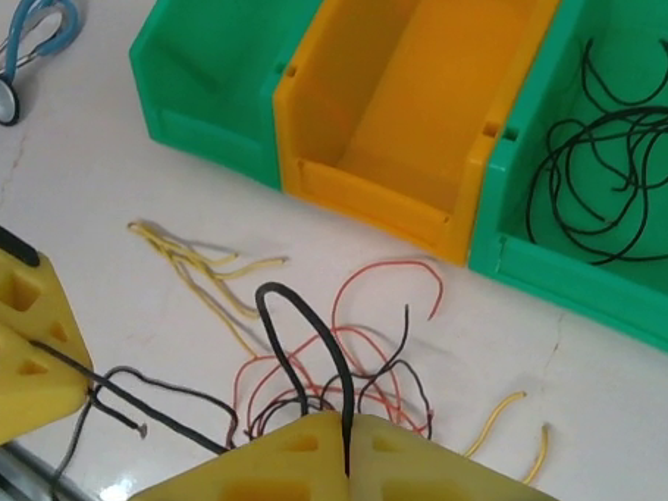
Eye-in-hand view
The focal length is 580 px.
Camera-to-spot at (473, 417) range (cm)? 30.8
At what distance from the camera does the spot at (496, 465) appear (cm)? 29.9
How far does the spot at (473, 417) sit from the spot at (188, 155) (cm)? 27.0
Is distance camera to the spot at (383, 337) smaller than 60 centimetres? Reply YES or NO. YES
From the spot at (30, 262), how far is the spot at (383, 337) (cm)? 21.4
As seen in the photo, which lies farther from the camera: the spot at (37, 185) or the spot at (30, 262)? spot at (37, 185)
